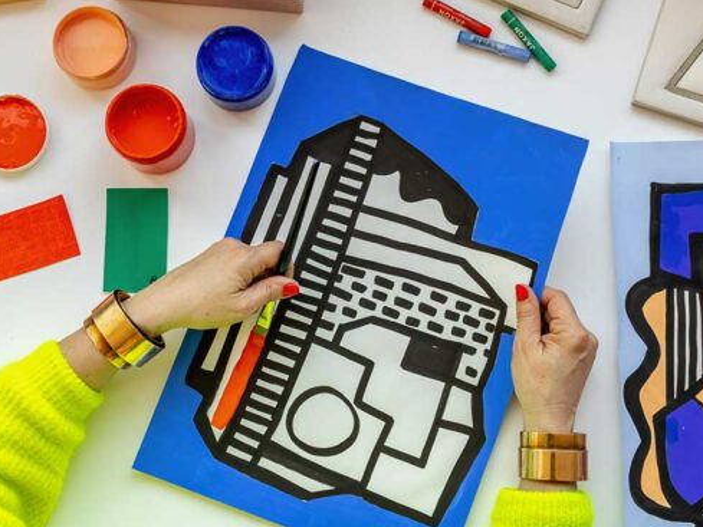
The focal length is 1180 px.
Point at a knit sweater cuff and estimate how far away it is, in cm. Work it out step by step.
Location: (544, 510)
Edge pixels: (493, 509), (594, 513)
Size in pixels = √((594 - 493)² + (513 - 509)²) = 101 px
Actual size ≈ 8.3 cm
Depth = focal length × actual size / size in pixels = 1180 × 8.3 / 101 = 97.0 cm
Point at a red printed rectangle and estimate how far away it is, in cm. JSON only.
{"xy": [2, 247], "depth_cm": 105.2}
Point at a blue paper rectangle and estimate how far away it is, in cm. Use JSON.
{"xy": [505, 223], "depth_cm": 105.5}
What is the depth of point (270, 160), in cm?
106.7
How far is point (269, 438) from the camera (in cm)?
102.2
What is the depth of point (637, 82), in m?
1.07
